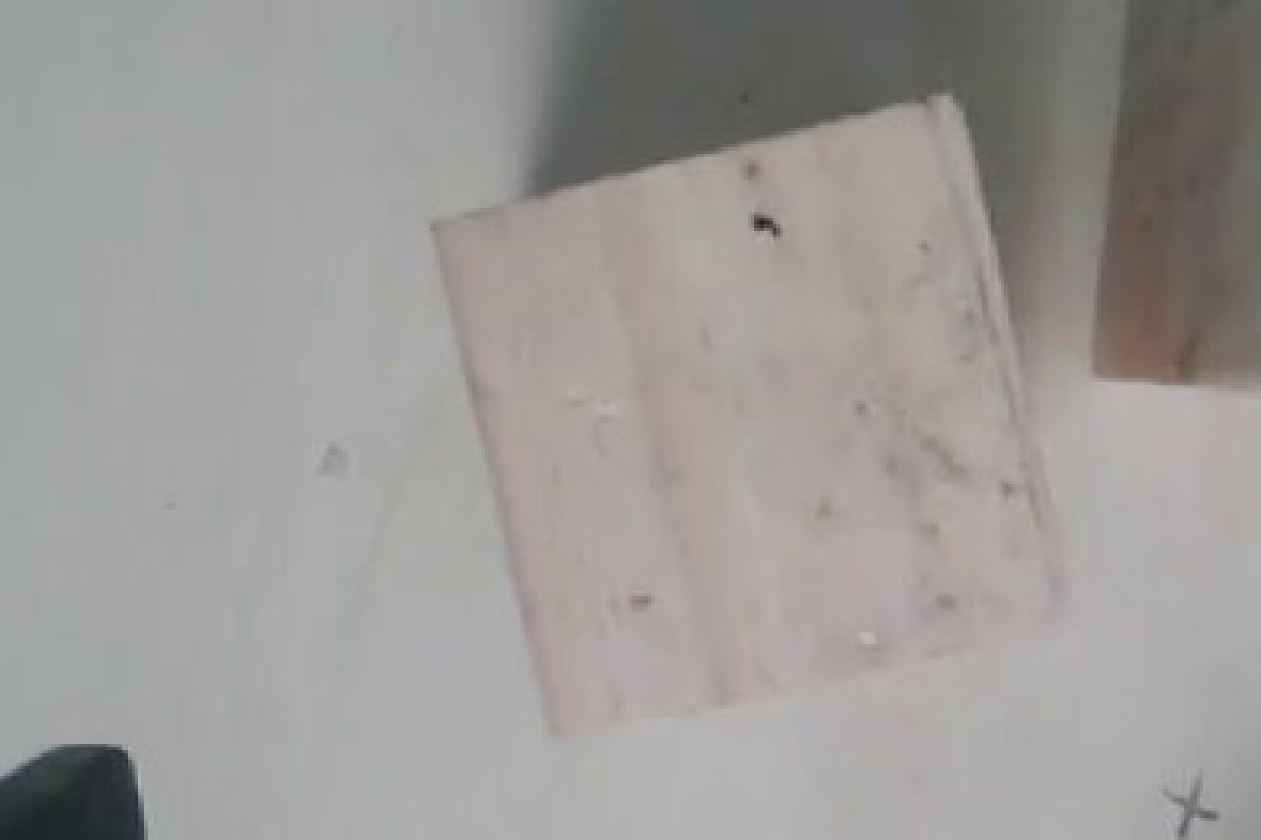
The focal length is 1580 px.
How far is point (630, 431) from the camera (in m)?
0.172
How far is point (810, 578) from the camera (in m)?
0.173
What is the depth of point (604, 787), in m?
0.236
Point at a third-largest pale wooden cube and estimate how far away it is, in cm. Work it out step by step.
Pixel: (742, 373)
Edges: (695, 163), (818, 684)
Size in pixels = √((818 − 695)² + (684 − 163)²) = 535 px
True size ≈ 5.8 cm
Depth = focal length × true size ÷ size in pixels = 1580 × 5.8 ÷ 535 = 17.1 cm
